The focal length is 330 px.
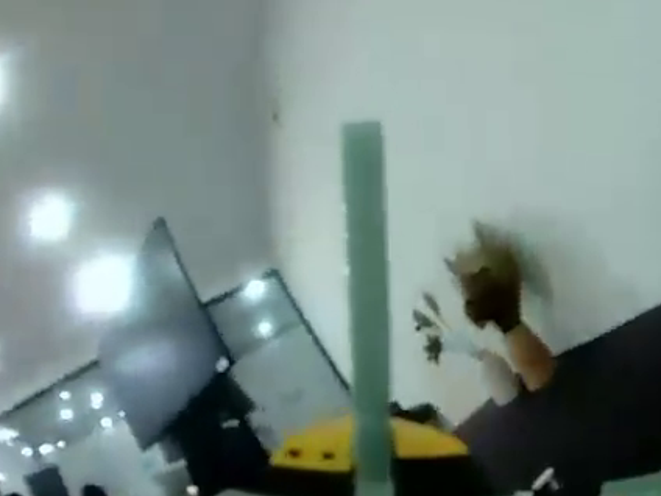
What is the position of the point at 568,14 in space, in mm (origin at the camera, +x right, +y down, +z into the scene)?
(362, -391, 322)

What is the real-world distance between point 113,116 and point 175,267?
1190 millimetres

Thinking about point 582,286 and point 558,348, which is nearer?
point 582,286

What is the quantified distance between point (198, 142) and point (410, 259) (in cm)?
132.7

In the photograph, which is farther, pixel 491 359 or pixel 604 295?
pixel 491 359

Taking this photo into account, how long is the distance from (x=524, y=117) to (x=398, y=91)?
369 millimetres

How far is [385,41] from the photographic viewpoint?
72.6 cm

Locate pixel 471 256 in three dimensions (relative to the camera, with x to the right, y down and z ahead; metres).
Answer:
(0.320, 0.018, 0.700)

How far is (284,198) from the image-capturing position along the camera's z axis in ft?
6.469

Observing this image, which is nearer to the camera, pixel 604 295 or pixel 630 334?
pixel 630 334

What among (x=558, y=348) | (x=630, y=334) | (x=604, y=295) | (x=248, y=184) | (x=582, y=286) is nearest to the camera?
(x=630, y=334)

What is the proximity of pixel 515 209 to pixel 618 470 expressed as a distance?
55.5 centimetres

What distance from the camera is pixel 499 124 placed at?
0.557 m

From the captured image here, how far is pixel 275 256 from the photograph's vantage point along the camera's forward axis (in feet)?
9.348

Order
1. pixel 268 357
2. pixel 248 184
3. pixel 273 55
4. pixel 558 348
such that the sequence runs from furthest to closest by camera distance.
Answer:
1. pixel 268 357
2. pixel 248 184
3. pixel 273 55
4. pixel 558 348

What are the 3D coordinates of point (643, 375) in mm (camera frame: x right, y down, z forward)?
(386, 159, 245)

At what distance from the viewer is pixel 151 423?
69.1cm

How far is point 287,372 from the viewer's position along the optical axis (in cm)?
255.0

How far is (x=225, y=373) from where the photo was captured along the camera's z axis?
1.773ft

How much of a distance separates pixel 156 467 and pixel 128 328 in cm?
229.5

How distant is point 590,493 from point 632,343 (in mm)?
315

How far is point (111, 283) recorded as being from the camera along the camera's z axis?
6.407 feet

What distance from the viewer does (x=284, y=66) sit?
1.279 metres
